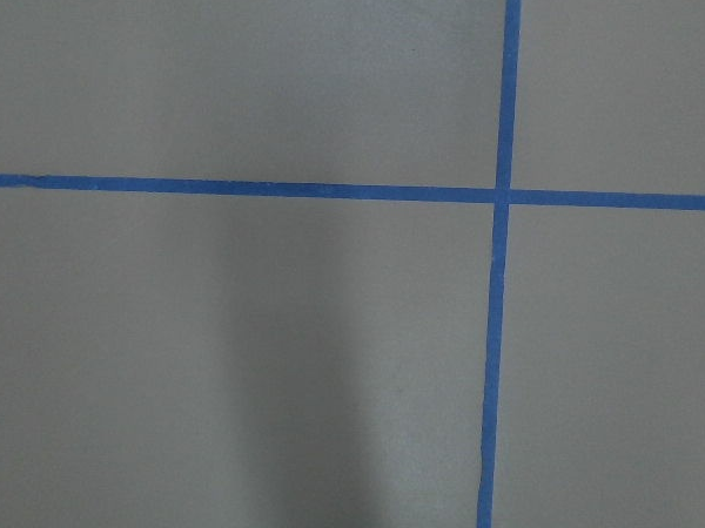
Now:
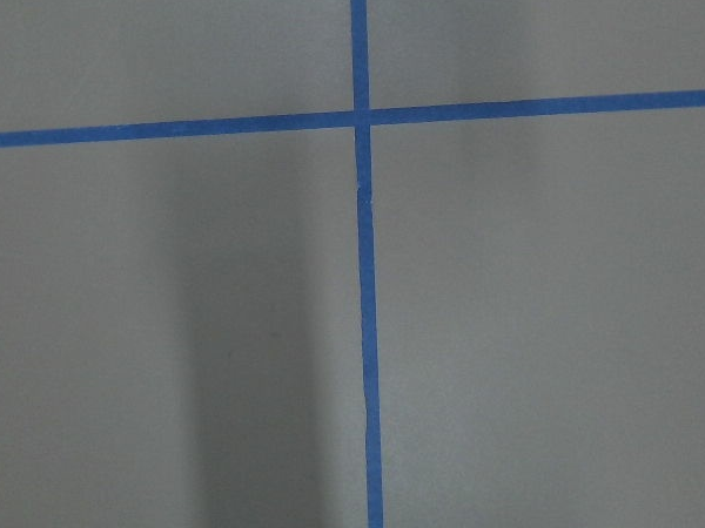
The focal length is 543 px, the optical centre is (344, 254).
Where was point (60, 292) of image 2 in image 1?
[197, 333]
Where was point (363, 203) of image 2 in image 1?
[496, 275]
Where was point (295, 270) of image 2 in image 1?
[425, 332]
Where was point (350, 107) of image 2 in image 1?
[491, 185]
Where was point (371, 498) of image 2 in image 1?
out of view
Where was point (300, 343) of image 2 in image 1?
[423, 400]
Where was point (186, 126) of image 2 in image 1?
[333, 189]
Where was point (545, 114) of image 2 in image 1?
[677, 208]
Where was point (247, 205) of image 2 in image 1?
[385, 268]
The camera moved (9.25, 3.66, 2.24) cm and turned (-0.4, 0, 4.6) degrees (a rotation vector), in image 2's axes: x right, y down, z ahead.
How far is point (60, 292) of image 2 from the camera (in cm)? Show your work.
Match in image 1: (197, 333)
Lens distortion: small
With the camera's turn undone = (197, 333) rotated by (0.4, 0, -4.6) degrees = (204, 341)
Shift in x = 204 - 60 = 144 px
Pixels from centre = 204 - 344 = -140 px
Depth = (focal length * move right - pixels from centre * move ahead) / shift = (543 * 9.25 - (-140) * 2.24) / 144 = (5022.75 - (-313.6)) / 144 = 5336.35 / 144 = 37.1 cm
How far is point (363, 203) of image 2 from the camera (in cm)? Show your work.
Match in image 1: (496, 275)
Lens distortion: small
With the camera's turn undone = (496, 275) rotated by (0.4, 0, -4.6) degrees = (497, 259)
Shift in x = 497 - 363 = 134 px
Pixels from centre = 497 - 344 = 153 px
Depth = (focal length * move right - pixels from centre * move ahead) / shift = (543 * 9.25 - 153 * 2.24) / 134 = (5022.75 - 342.72) / 134 = 4680.03 / 134 = 34.9 cm
